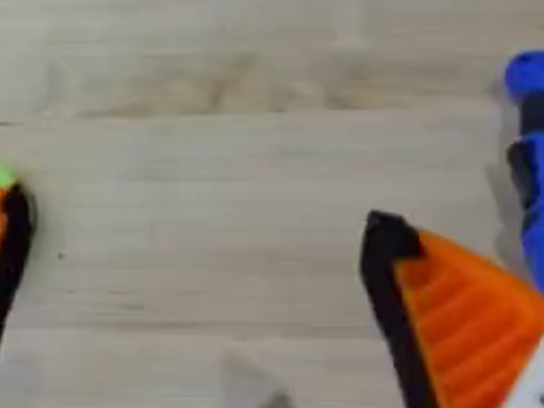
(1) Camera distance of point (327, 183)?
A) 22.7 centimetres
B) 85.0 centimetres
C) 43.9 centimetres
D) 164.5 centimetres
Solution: C
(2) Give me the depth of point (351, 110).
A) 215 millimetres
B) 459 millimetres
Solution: B
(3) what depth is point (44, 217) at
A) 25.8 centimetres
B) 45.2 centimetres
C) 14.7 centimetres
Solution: B
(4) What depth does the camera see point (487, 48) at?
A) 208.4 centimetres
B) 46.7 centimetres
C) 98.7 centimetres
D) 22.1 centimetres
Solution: B
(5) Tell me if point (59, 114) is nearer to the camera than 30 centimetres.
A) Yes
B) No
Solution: B
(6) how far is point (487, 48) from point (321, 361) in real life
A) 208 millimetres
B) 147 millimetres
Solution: A
